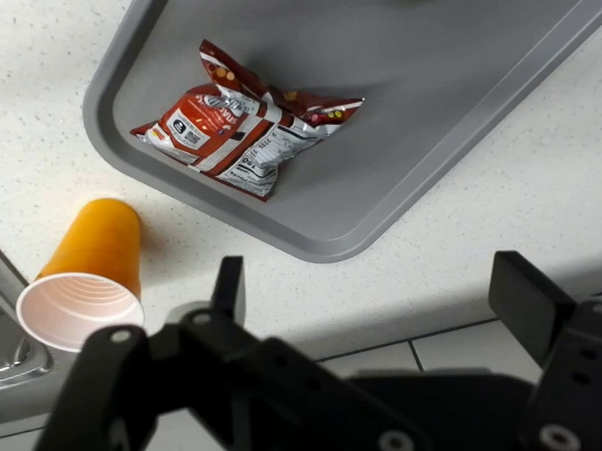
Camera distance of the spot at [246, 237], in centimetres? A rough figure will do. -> Its depth is about 48 cm.
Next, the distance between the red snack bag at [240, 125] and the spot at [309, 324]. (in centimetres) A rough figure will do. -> Estimated: 33 cm.
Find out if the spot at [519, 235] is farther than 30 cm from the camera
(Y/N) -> Y.
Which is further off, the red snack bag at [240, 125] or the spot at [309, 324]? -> The spot at [309, 324].
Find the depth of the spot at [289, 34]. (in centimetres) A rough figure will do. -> Roughly 36 cm.
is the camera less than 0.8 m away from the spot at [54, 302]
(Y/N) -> Y.
